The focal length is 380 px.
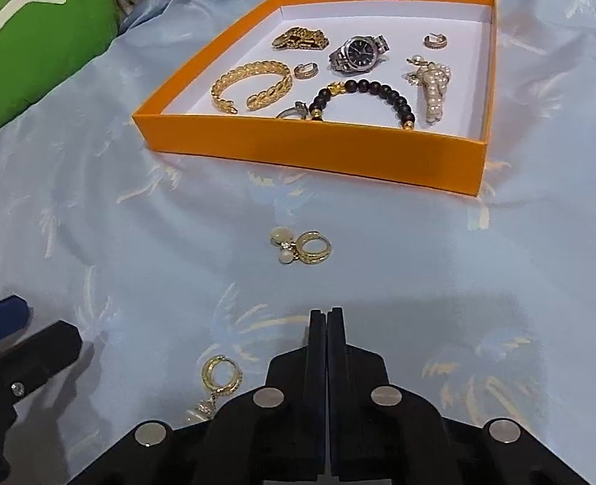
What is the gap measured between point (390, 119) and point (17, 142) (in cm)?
41.3

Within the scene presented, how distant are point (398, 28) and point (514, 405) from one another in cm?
28.0

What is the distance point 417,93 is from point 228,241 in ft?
0.463

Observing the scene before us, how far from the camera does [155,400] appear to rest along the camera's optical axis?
130 mm

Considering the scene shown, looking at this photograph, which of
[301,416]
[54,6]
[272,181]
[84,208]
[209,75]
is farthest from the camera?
[54,6]

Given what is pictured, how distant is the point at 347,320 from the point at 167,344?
74 millimetres

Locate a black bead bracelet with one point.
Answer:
(375, 89)

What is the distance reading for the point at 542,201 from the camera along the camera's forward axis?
140mm

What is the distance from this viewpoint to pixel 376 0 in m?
0.275

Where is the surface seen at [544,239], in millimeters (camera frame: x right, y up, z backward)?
(100, 1, -130)

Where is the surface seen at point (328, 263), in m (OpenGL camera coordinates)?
(0.012, -0.009, -0.150)

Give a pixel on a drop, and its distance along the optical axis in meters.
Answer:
[220,384], 0.130 meters

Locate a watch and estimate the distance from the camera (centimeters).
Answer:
(359, 53), 22.7 centimeters

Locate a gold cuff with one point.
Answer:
[252, 85]

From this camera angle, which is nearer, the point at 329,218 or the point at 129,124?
the point at 329,218

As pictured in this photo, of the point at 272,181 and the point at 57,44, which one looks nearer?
the point at 272,181

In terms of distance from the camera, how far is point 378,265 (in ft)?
0.474

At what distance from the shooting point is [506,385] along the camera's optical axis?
104 millimetres

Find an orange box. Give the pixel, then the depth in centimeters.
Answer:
(319, 146), 16.9 centimeters

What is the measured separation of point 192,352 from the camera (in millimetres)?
140

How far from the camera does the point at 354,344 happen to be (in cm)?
12.8

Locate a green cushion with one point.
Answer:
[21, 49]

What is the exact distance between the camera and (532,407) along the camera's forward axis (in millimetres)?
97
